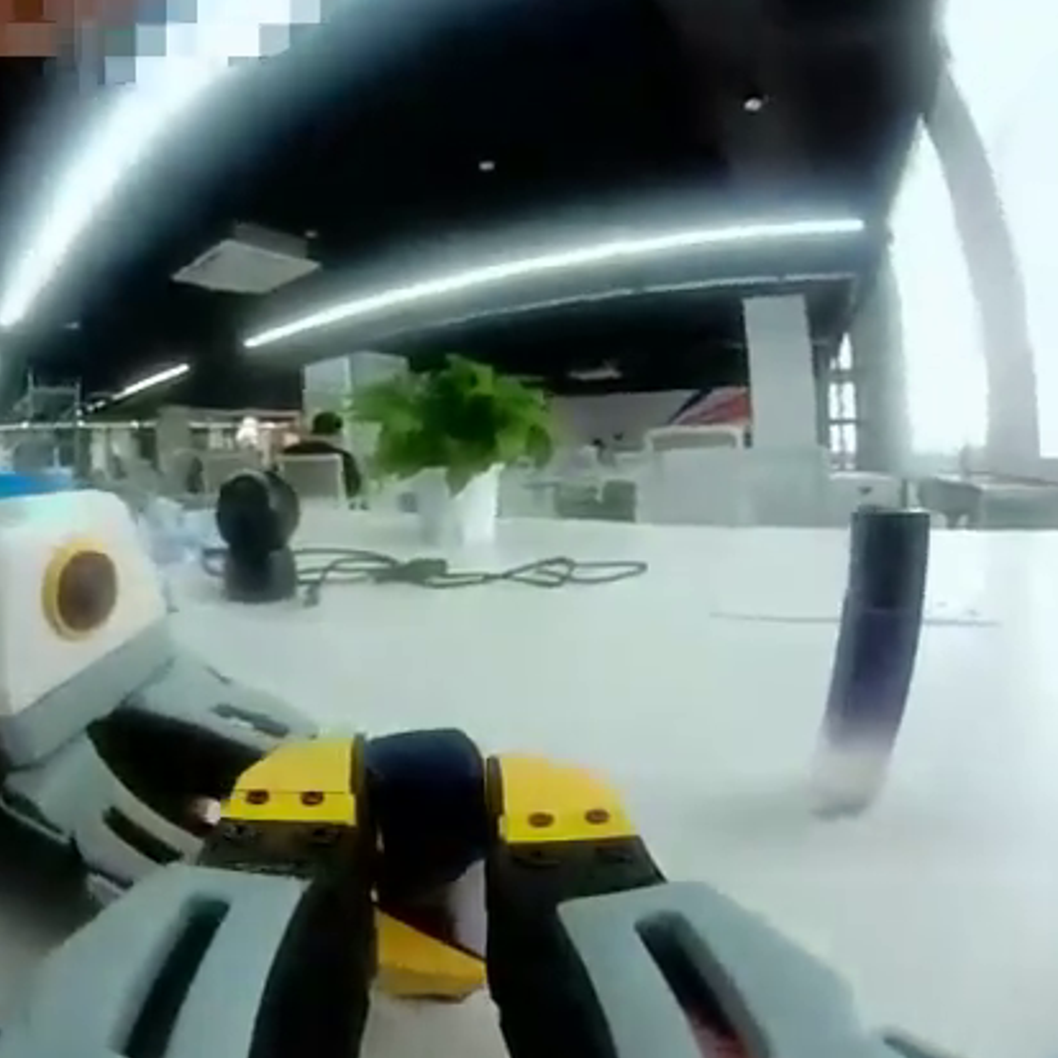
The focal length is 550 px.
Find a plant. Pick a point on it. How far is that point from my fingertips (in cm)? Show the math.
Where the fingertips would meet: at (495, 710), depth ≈ 12.8 cm
Plant: at (462, 418), depth ≈ 85.0 cm
Ahead = object depth − fingertip depth = 85.0 − 12.8 = 72.2 cm
Right of the fingertips ≈ 0.7 cm
Down from the fingertips ≈ -16.6 cm
Distance = √(ahead² + right² + down²) = √(72.2² + 0.7² + (-16.6)²) = 74.1 cm
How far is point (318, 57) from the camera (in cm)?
181.8
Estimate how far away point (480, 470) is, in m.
0.876
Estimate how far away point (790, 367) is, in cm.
410.1
